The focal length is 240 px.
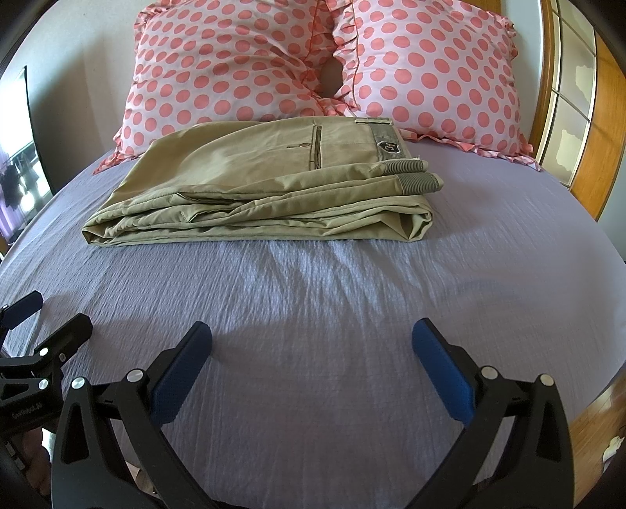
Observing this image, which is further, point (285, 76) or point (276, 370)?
point (285, 76)

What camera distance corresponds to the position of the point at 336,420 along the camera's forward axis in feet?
0.29

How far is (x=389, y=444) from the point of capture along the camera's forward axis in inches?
3.14

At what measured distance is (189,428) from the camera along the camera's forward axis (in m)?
0.08

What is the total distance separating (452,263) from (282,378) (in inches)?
5.17

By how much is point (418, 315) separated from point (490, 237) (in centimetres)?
11.7

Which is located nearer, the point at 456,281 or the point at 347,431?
the point at 347,431

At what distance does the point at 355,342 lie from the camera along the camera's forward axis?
0.376ft

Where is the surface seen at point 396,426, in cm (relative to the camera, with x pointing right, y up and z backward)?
(3.9, -7.8, -8.5)

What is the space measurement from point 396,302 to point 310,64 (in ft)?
1.52

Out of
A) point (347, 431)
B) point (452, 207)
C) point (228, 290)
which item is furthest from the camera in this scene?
point (452, 207)

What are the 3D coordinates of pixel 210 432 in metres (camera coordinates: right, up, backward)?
(-0.046, -0.080, -0.081)

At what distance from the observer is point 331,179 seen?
152 mm

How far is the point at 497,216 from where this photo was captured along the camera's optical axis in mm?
190

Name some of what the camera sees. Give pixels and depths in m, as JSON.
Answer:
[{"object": "bed", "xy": [489, 255], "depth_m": 0.152}]

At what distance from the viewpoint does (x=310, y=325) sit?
0.396ft

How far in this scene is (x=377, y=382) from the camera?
0.10 m

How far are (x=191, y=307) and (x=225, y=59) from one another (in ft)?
1.38
